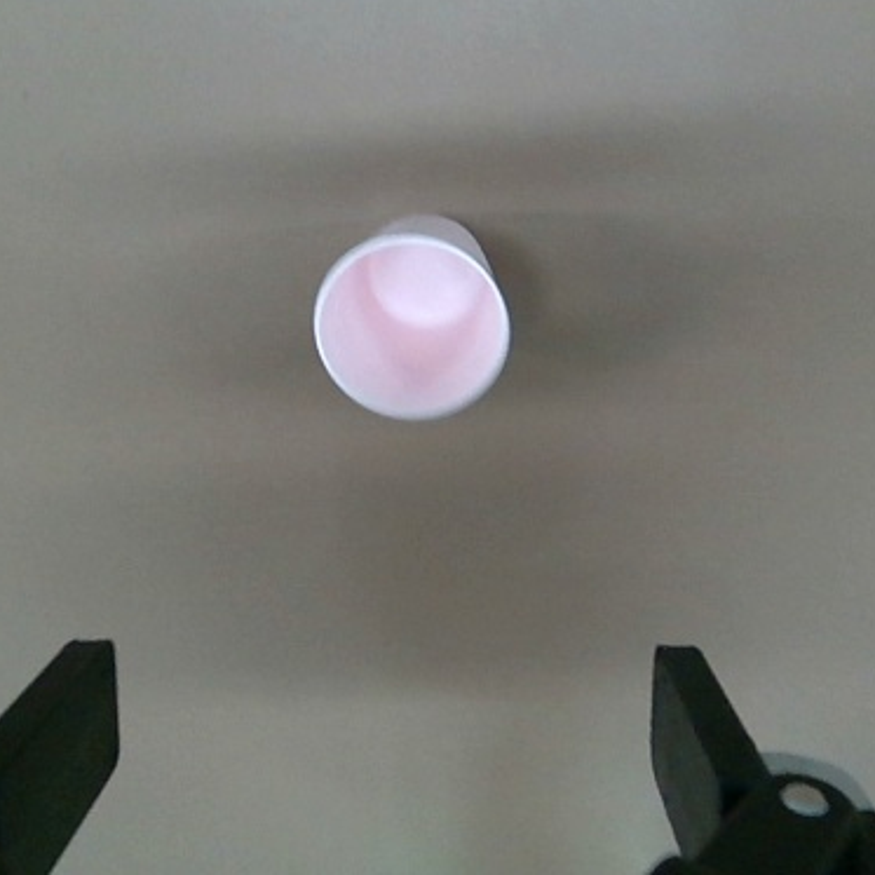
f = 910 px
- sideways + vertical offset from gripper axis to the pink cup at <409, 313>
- 0.7 centimetres to the left, 4.3 centimetres up
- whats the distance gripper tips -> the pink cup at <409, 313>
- approximately 27.3 centimetres
